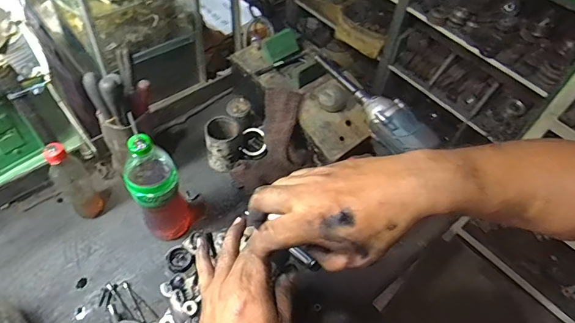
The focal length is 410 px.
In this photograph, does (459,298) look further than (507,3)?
Yes

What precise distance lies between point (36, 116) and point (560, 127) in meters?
1.262

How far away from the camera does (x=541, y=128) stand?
1.180 metres

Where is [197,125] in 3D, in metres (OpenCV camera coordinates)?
(-0.211, -0.084, 0.961)

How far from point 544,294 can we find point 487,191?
1455mm

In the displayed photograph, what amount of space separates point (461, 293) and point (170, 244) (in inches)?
56.00

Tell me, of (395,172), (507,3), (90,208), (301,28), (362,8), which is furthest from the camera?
(301,28)

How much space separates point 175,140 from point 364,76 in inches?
49.33

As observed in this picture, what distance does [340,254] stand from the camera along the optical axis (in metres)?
0.364

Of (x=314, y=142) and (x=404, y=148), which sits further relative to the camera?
(x=314, y=142)

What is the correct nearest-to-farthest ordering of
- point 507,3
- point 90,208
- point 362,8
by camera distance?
point 90,208, point 507,3, point 362,8

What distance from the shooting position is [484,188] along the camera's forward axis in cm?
35.8

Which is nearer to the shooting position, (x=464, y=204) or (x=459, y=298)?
(x=464, y=204)

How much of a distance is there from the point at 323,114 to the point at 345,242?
0.544m

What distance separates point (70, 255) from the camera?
757mm

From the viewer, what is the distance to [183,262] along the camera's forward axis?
50.9 centimetres

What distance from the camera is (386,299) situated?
1480mm

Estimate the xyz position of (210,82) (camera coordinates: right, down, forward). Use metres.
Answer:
(-0.194, -0.199, 1.030)

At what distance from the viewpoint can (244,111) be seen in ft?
2.930

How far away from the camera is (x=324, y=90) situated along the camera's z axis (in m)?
0.868

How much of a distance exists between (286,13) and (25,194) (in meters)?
1.638

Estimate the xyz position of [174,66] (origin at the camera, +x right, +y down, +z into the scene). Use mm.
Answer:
(-263, -220, 958)

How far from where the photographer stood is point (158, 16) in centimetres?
89.1
